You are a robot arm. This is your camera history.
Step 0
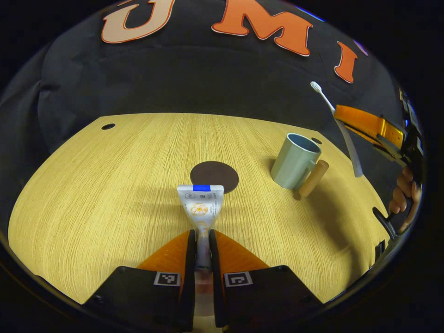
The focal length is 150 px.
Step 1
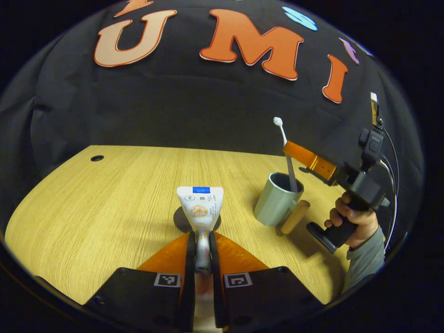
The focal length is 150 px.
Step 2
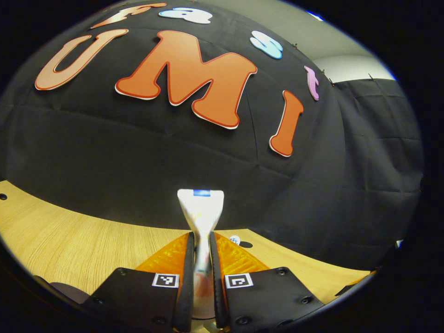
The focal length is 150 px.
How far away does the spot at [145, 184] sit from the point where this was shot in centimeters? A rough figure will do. 36 centimetres.
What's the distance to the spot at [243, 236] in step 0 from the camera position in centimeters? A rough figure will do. 19 centimetres.
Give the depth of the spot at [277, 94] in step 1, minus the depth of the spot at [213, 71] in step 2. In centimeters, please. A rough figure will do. 19 centimetres.
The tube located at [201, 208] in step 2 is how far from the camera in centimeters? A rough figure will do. 12 centimetres.
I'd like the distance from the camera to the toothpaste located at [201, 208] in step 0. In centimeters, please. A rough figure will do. 13 centimetres.
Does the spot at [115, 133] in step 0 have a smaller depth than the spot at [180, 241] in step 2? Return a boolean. False
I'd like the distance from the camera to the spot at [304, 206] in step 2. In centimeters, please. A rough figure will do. 72 centimetres.
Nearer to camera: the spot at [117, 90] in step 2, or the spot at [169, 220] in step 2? The spot at [117, 90] in step 2.
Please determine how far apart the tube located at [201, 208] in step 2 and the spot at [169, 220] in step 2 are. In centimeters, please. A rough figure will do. 38 centimetres.
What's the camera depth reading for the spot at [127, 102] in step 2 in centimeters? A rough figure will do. 28 centimetres.
